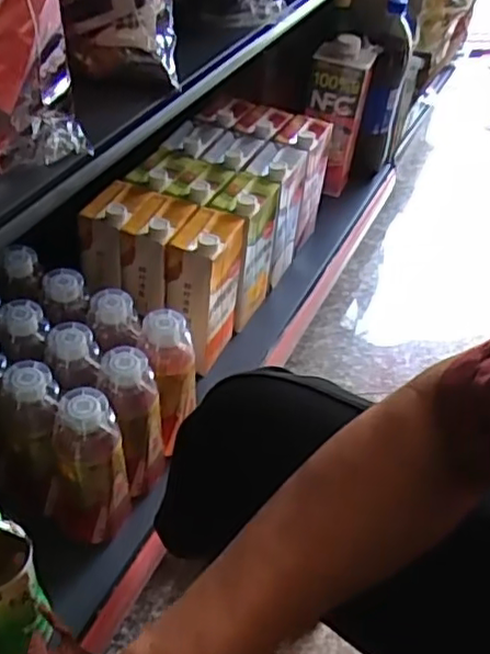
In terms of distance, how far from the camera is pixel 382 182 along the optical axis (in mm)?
1356

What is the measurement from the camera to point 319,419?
45.1 centimetres

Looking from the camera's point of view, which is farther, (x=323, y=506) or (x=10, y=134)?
(x=10, y=134)

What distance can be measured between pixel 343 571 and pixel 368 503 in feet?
0.132

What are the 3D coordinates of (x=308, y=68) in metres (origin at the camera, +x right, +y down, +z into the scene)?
(0.108, -0.442, 1.160)

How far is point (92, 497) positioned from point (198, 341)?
0.279 metres

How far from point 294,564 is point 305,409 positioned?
0.442ft

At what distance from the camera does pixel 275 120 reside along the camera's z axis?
105.2 centimetres

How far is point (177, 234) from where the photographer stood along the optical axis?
2.649ft

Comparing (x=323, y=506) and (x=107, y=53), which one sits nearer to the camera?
(x=323, y=506)

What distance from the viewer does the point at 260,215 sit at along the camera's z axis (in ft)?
2.913

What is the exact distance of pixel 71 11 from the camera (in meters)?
0.528

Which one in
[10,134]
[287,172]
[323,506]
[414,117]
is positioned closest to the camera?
[323,506]

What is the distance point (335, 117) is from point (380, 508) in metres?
0.984

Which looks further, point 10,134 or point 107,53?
point 107,53

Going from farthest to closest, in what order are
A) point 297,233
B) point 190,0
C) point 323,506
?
point 297,233 > point 190,0 > point 323,506

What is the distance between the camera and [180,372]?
28.51 inches

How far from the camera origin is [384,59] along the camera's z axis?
1.211 meters

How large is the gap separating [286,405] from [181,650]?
18.6 centimetres

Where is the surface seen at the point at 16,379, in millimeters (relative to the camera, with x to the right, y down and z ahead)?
(-224, 51, 634)

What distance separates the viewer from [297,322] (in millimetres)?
1039

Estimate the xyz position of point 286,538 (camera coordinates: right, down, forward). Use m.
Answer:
(0.021, 0.108, 0.335)

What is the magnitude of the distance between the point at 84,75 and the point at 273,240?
479 millimetres
